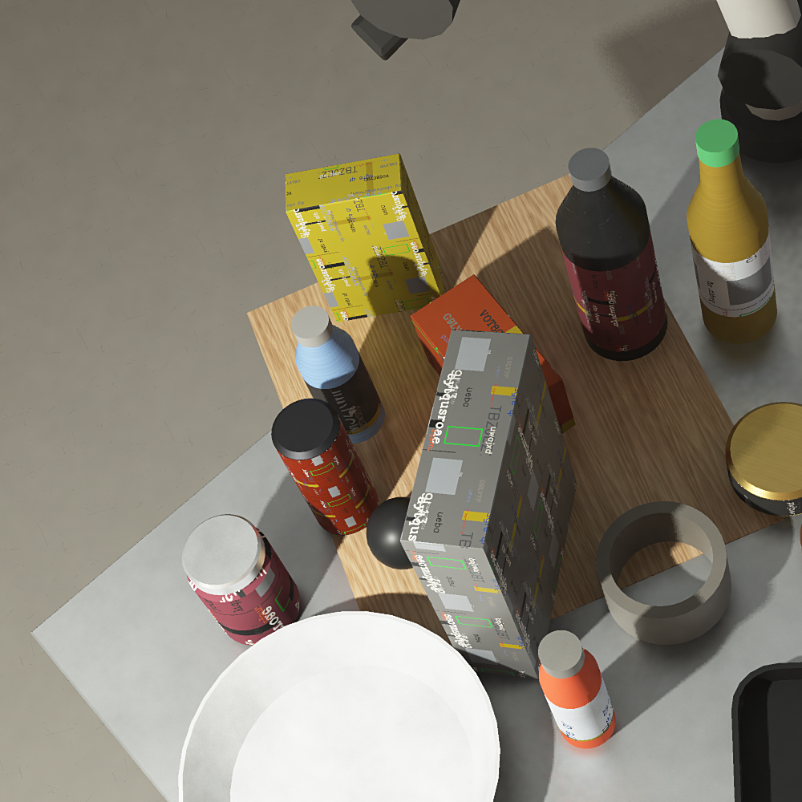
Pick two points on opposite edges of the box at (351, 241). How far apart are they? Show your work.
Physical size ≈ 9.9 cm
Endpoints: (307, 257), (422, 216)
Size in pixels = √((422 - 307)² + (257 - 216)²) = 122 px
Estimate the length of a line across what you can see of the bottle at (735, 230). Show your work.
Physical size ≈ 5.8 cm
Endpoints: (690, 235), (768, 227)
Size in pixels = √((768 - 690)² + (235 - 227)²) = 78 px
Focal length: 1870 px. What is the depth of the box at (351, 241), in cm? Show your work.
Distance = focal length × physical size / size in pixels = 1870 × 9.9 / 122 = 151.7 cm
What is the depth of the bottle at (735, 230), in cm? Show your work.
Distance = focal length × physical size / size in pixels = 1870 × 5.8 / 78 = 139.1 cm
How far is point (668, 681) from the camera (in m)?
1.375
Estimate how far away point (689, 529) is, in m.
1.400
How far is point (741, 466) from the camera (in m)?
1.410
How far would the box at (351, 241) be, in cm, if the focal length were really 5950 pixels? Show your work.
Distance = focal length × physical size / size in pixels = 5950 × 9.9 / 122 = 482.8 cm
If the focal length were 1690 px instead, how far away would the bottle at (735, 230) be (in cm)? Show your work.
Distance = focal length × physical size / size in pixels = 1690 × 5.8 / 78 = 125.7 cm
